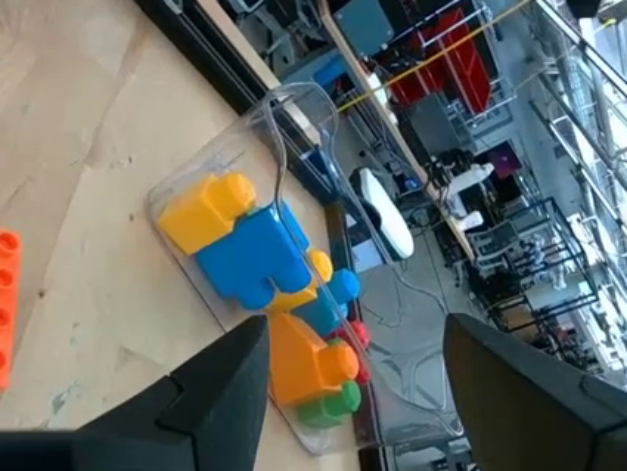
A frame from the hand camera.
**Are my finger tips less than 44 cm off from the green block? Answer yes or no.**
Yes.

